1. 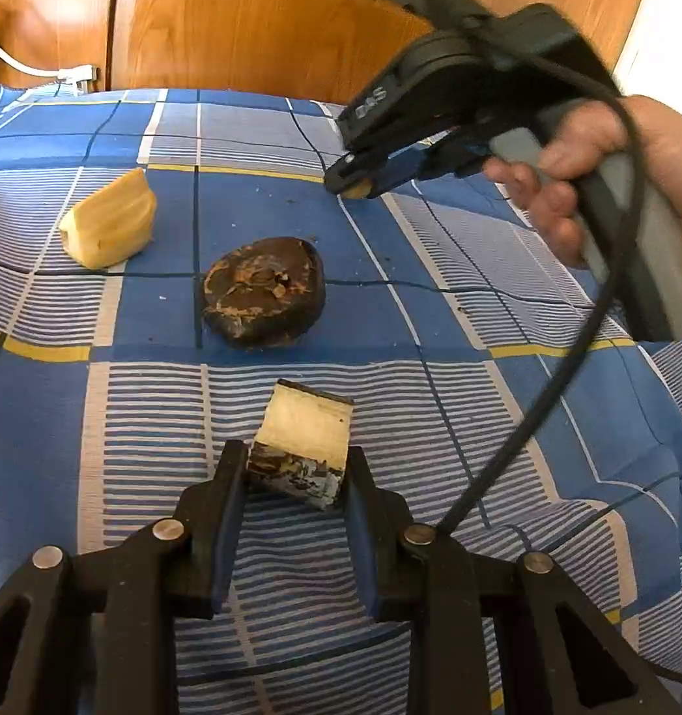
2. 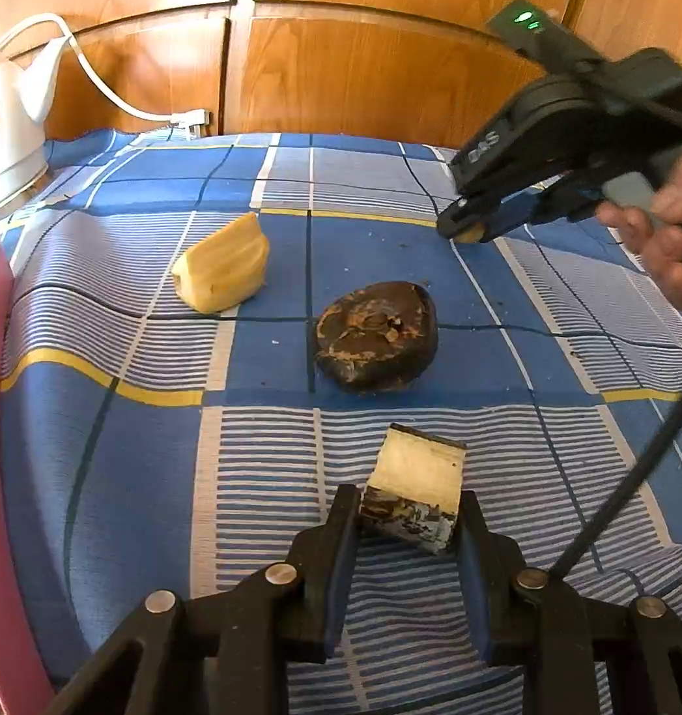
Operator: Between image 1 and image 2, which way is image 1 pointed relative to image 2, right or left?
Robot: right
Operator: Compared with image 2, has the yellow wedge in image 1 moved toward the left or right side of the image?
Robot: left
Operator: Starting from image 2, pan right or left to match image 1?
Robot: right
